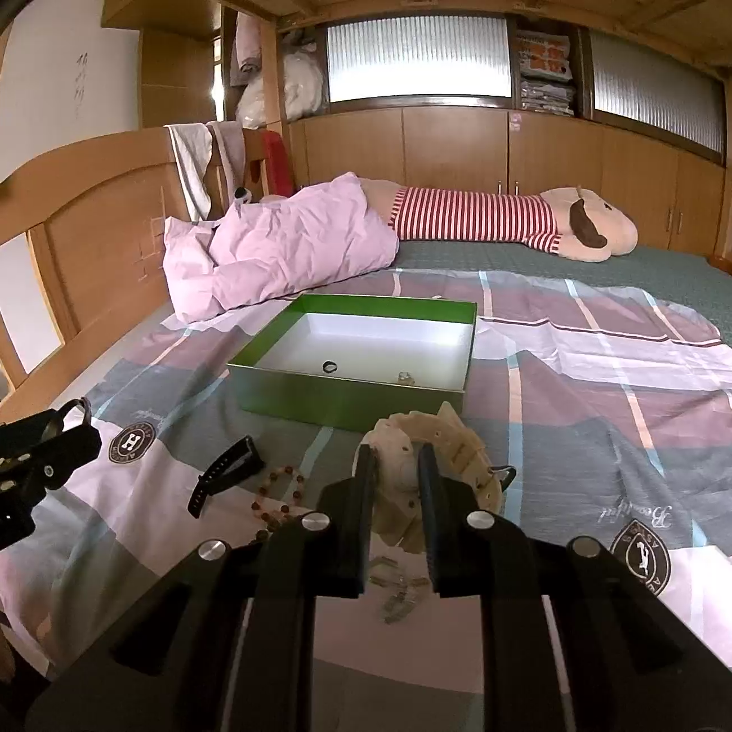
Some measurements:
Depth of the green box from the viewer? Answer in centimeters. 53.8 cm
Depth of the blanket near [633, 425] from the viewer? Answer in centimeters. 35.2 cm
Depth of the pink quilt near [314, 237] from the viewer? Answer in centimeters. 71.5 cm
